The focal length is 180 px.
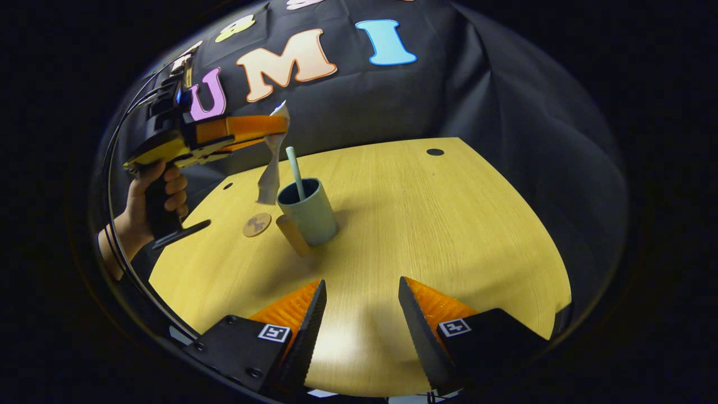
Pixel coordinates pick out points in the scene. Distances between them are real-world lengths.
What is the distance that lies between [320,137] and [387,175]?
0.356 meters

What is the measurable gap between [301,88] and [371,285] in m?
0.660

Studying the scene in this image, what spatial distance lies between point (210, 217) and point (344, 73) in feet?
2.238

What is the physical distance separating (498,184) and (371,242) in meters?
0.301

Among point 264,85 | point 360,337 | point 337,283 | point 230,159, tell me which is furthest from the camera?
point 230,159

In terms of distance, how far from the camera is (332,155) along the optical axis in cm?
57.8

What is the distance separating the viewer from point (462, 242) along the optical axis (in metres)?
0.216

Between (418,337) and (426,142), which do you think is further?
(426,142)

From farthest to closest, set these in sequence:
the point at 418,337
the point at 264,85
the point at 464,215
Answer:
the point at 264,85 > the point at 464,215 > the point at 418,337

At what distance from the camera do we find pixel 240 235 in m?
0.319

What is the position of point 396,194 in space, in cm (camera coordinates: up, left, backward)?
(2.5, -7.0, -33.3)

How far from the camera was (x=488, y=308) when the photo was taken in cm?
13.0

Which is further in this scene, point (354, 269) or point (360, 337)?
point (354, 269)

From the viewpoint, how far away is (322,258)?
244mm

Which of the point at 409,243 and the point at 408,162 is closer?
the point at 409,243

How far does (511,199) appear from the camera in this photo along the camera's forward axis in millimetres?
253

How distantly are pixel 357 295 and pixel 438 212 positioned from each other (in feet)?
0.625

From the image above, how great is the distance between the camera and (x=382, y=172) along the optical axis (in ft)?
1.366

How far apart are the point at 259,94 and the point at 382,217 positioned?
66.0 cm

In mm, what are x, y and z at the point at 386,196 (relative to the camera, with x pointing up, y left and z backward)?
(23, -50, -336)

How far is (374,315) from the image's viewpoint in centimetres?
16.3

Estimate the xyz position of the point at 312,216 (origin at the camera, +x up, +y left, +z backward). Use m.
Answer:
(-0.015, 0.066, -0.247)

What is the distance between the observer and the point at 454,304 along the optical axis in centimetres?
9.0
